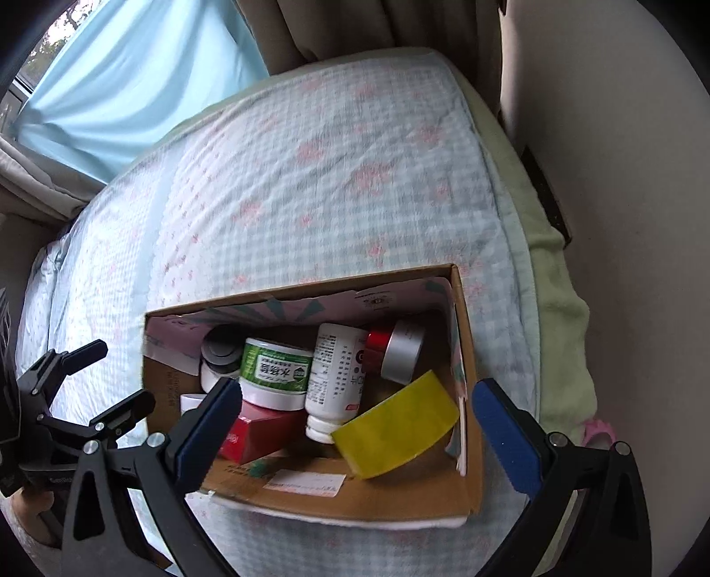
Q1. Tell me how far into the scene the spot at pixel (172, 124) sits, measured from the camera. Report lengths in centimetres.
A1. 67.9 cm

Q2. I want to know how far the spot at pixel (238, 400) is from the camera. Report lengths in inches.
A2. 4.2 in

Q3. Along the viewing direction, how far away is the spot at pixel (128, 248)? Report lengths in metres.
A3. 0.432 m

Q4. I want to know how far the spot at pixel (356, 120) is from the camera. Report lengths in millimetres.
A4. 338 mm

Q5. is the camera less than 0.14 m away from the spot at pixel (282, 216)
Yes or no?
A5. no

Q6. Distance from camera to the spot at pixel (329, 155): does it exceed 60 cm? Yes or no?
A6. no

